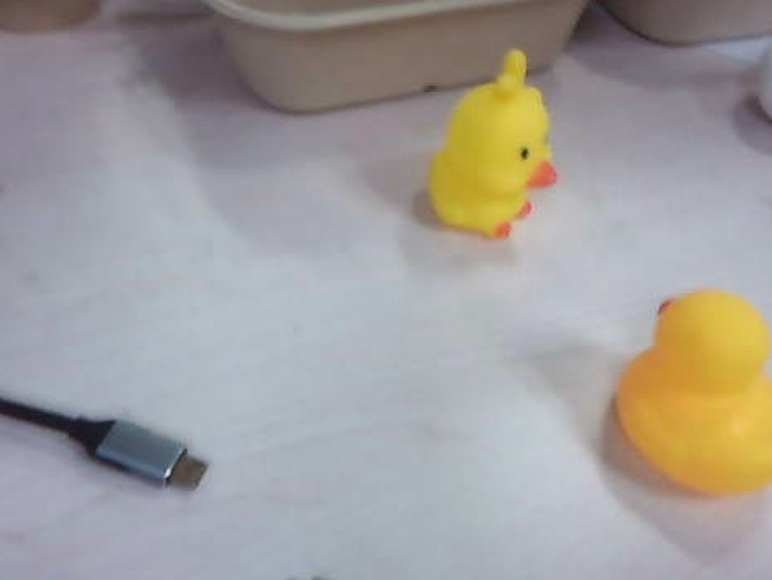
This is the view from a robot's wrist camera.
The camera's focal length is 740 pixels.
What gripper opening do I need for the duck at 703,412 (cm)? 4.1 centimetres
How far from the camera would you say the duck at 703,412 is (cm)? 19.1 centimetres
